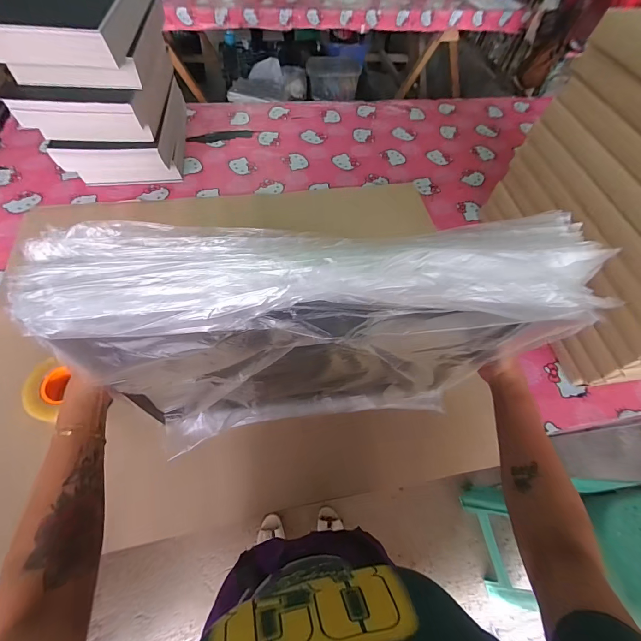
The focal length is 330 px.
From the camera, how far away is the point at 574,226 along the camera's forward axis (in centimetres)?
32.1

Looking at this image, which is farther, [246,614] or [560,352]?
[560,352]

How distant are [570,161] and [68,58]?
3.370 feet

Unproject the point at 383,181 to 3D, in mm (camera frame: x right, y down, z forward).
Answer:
(194, -427, 996)

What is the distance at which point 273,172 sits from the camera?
99.4cm

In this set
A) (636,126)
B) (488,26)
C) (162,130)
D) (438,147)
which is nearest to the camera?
(636,126)

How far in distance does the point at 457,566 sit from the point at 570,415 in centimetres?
103.4

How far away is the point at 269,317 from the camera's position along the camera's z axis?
0.29 m

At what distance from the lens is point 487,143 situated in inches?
46.31

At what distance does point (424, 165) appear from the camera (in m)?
1.07

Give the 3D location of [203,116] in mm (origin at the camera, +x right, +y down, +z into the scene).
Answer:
(-403, -704, 1107)

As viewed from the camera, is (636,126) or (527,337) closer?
(527,337)

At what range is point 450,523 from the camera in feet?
4.68

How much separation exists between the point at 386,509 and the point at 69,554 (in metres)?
1.31

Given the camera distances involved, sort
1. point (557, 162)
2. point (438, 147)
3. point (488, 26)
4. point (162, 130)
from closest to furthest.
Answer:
point (557, 162) < point (162, 130) < point (438, 147) < point (488, 26)

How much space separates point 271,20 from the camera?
1704 mm

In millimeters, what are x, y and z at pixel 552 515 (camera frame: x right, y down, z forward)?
(267, 224, 383)

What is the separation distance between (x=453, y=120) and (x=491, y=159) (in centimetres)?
25.0

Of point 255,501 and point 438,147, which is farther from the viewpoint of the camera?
point 438,147

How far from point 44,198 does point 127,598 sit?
1.33m

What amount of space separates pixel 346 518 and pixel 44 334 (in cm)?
139.1

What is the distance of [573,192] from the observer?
653 millimetres

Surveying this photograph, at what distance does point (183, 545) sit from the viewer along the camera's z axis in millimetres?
1238
